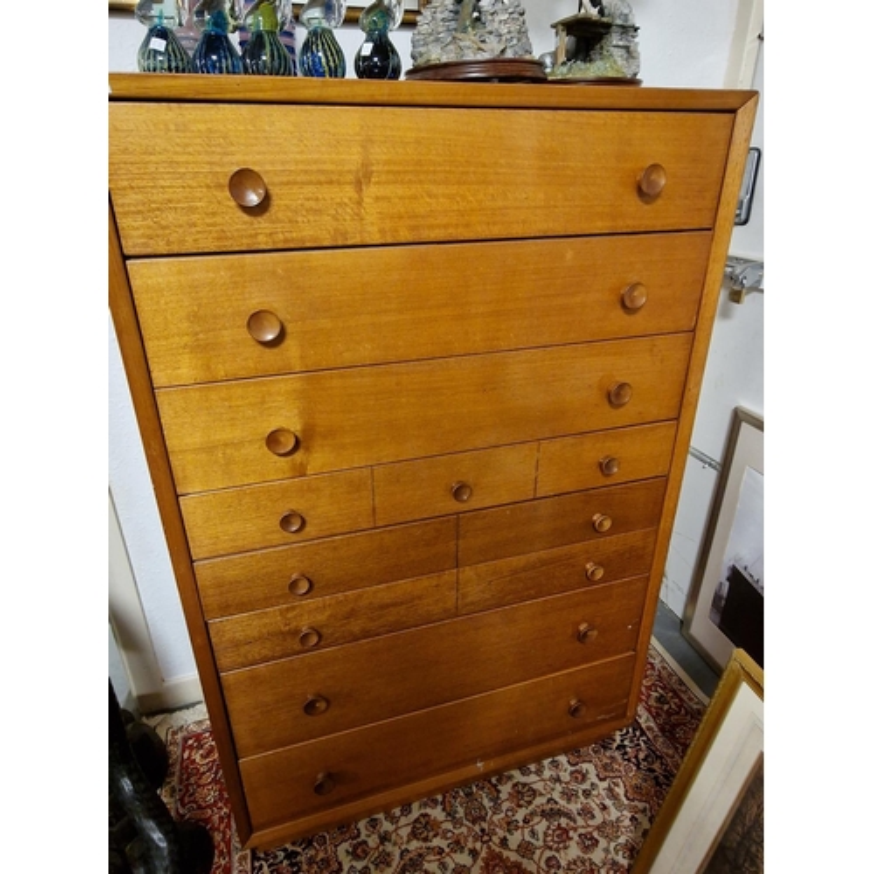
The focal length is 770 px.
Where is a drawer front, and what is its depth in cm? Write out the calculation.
Pixel: (397, 196)
Edge pixels: (109, 175), (722, 170)
Span in pixels = sqrt((722 - 109)^2 + (175 - 170)^2) = 613 px
Actual span ≈ 82.2 cm
Distance from the camera = focal length * actual span / span in pixels = 770 * 82.2 / 613 = 103.3 cm
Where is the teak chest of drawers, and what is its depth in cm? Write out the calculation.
Pixel: (413, 406)
Edge pixels: (376, 810), (444, 86)
Span in pixels = sqrt((444 - 376)^2 + (810 - 86)^2) = 727 px
Actual span ≈ 111.3 cm
Distance from the camera = focal length * actual span / span in pixels = 770 * 111.3 / 727 = 117.9 cm
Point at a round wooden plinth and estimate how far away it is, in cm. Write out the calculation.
Pixel: (481, 70)
Edge pixels: (406, 72), (542, 70)
Span in pixels = sqrt((542 - 406)^2 + (72 - 70)^2) = 136 px
Actual span ≈ 19.4 cm
Distance from the camera = focal length * actual span / span in pixels = 770 * 19.4 / 136 = 109.8 cm
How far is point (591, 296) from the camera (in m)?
1.201
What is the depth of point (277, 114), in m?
0.963
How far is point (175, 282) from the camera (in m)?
1.007
